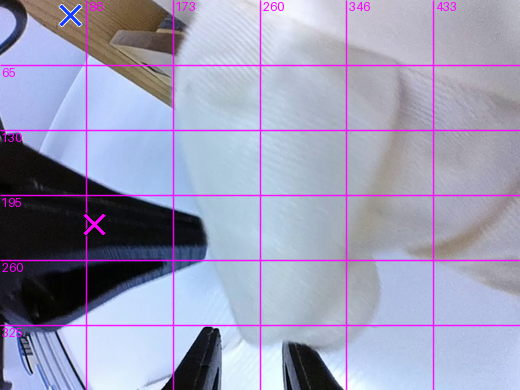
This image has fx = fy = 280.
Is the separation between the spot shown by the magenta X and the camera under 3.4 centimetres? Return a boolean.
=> False
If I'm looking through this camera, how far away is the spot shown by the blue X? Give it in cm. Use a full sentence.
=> The spot shown by the blue X appears at a camera distance of 10.0 centimetres.
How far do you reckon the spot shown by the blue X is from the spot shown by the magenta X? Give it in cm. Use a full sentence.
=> distance from the spot shown by the blue X to the spot shown by the magenta X is roughly 11.5 centimetres
